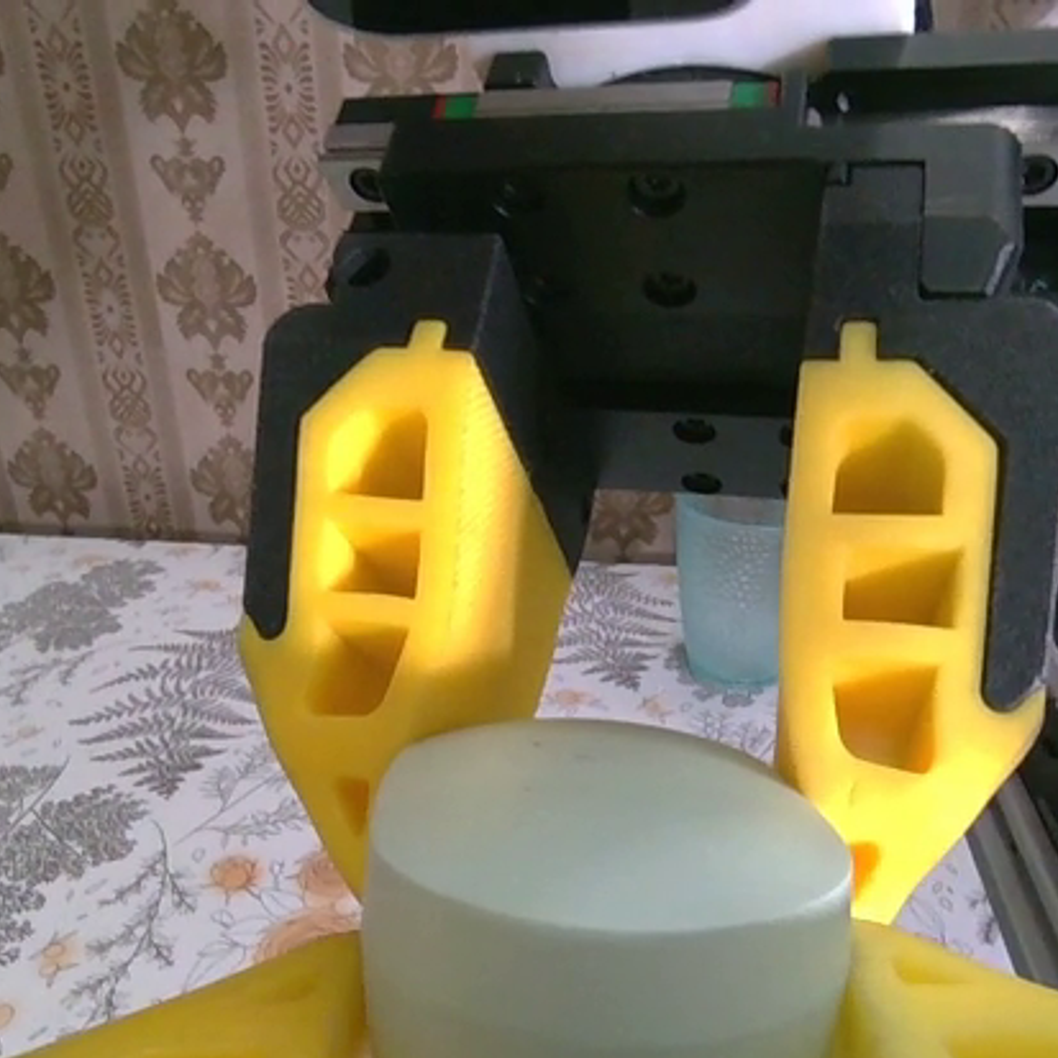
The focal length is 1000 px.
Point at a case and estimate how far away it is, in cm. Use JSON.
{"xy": [600, 926], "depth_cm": 6.5}
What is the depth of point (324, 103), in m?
0.599
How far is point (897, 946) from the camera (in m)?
0.081
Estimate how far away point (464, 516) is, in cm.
10.7
